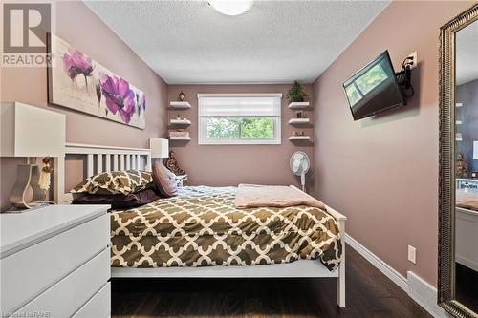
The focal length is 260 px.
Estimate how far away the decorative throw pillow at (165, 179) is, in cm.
258.6
